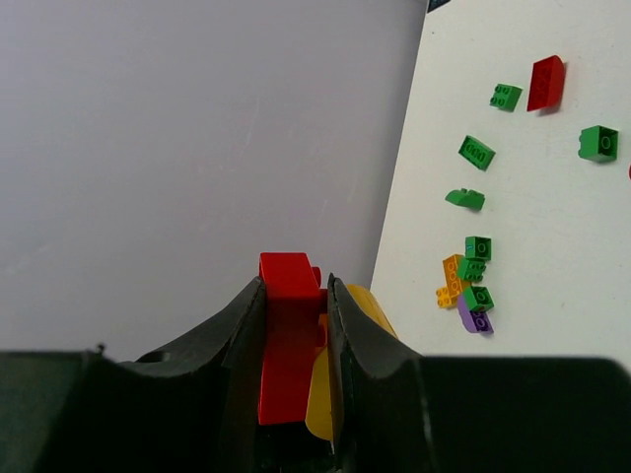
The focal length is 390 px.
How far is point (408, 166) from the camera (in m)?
0.80
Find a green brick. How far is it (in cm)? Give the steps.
Pixel: (505, 99)
Endpoints: (494, 92), (517, 101)
Size in pixels = sqrt((517 - 494)**2 + (101 - 92)**2) = 25 px
True size ~ 3.4 cm
Distance from the camera = focal length * true size / size in pixels = 390 * 3.4 / 25 = 53.0 cm
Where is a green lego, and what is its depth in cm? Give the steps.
Pixel: (598, 140)
Endpoints: (597, 162), (599, 126)
Size in pixels = sqrt((599 - 597)**2 + (162 - 126)**2) = 36 px
True size ~ 3.8 cm
Distance from the camera = focal length * true size / size in pixels = 390 * 3.8 / 36 = 41.2 cm
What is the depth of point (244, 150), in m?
0.78
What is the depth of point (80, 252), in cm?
72.0
